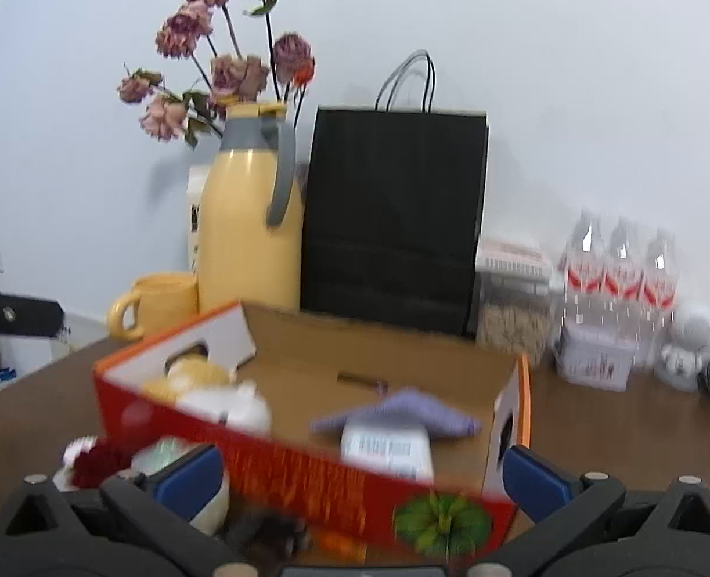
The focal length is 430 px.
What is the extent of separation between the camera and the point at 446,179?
0.548m

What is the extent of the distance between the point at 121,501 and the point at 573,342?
551 millimetres

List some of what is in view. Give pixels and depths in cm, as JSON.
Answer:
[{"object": "yellow jug", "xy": [251, 223], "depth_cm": 50.4}, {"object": "box wall", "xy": [300, 479], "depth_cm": 24.1}]

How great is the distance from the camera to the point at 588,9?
50.9 centimetres

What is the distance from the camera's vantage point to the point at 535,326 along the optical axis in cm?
52.7

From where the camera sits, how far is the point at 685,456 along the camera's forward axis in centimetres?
33.6

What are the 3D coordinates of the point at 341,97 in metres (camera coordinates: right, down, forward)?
(-0.024, -0.327, 0.688)

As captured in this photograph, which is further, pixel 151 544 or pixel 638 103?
pixel 638 103

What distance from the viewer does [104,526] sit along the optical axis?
0.071m

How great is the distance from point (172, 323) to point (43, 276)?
3.065 feet

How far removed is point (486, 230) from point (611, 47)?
38.1cm

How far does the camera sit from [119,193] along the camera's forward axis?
0.909 m

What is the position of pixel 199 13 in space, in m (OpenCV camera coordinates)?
(-0.207, -0.380, 0.471)

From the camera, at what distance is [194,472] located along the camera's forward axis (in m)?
0.106

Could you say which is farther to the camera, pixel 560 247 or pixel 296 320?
pixel 560 247

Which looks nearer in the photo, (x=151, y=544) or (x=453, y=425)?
(x=151, y=544)

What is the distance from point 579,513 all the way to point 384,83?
70.4 centimetres

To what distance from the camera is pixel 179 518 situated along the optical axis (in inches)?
2.62
